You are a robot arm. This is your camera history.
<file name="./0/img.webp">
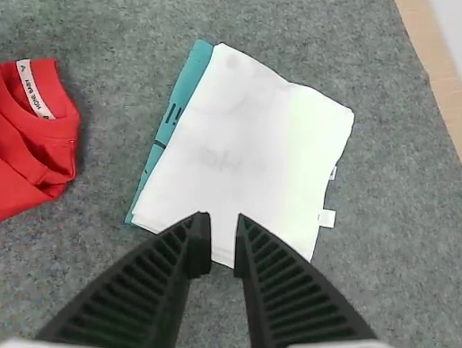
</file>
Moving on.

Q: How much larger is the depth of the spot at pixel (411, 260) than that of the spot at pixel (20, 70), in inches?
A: 3.0 in.
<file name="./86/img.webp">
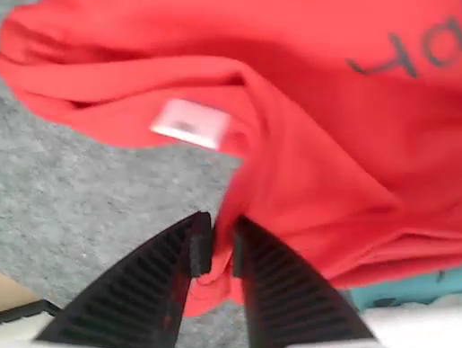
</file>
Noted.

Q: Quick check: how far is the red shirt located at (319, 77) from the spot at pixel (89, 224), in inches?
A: 5.4 in.
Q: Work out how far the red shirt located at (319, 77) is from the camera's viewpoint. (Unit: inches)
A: 5.4 in.
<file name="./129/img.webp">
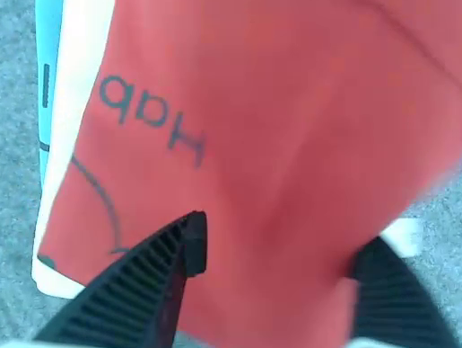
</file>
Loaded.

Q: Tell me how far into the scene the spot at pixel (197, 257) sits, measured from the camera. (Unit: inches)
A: 4.8 in.
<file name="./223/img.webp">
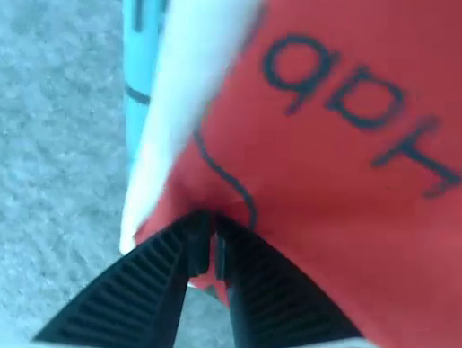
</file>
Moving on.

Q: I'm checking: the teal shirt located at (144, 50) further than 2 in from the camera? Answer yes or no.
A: Yes.
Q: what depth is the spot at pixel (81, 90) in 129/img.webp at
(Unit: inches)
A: 6.2 in.
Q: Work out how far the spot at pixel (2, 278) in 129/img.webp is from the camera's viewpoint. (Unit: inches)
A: 8.5 in.
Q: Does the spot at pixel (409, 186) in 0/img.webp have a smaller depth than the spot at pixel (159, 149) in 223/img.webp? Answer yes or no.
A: No.
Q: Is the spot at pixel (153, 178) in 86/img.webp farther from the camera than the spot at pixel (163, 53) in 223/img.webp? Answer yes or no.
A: Yes.
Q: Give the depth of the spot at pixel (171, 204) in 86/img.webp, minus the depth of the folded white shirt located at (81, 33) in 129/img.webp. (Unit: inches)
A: 1.9 in.
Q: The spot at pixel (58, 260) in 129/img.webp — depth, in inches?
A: 7.2 in.
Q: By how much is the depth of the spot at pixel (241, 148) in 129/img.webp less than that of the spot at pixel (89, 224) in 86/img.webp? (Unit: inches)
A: 2.3 in.
